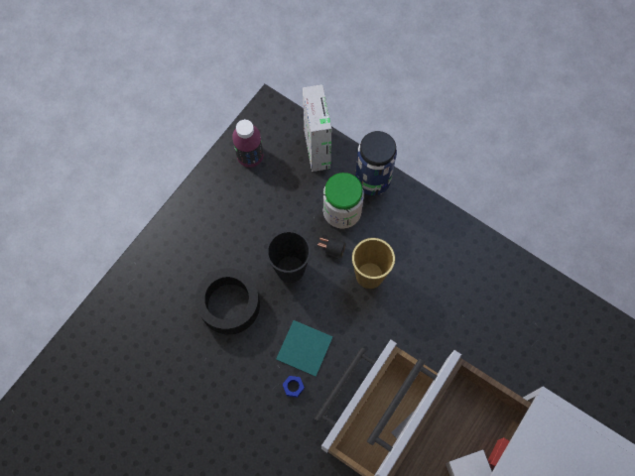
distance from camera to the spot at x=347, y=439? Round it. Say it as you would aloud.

one hundred thirty centimetres

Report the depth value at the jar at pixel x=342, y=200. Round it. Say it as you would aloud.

one hundred thirty-five centimetres

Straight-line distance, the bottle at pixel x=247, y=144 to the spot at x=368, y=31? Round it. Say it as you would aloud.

one hundred fifteen centimetres

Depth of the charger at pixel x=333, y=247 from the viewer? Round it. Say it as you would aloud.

one hundred forty centimetres

